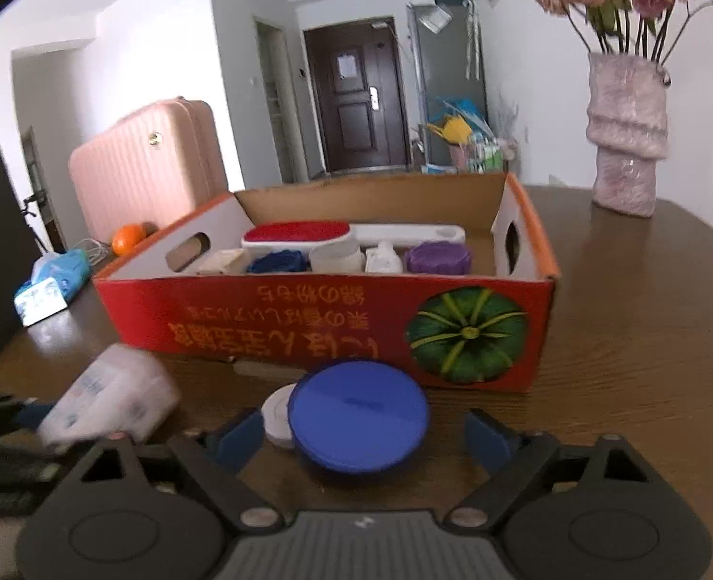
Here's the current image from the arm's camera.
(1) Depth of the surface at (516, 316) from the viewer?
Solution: About 14.7 centimetres
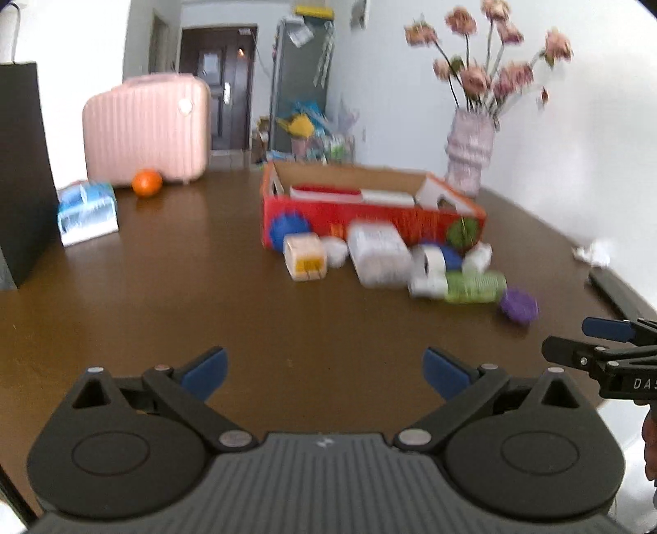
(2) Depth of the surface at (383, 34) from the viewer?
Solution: About 152.7 centimetres
